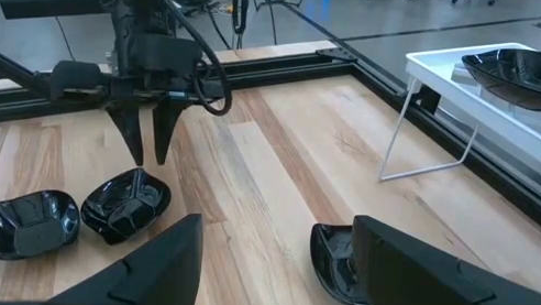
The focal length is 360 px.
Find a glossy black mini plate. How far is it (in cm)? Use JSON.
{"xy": [128, 203], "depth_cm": 37.0}
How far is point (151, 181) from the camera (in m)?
0.399
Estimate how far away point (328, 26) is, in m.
3.423
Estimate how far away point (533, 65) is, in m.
0.302
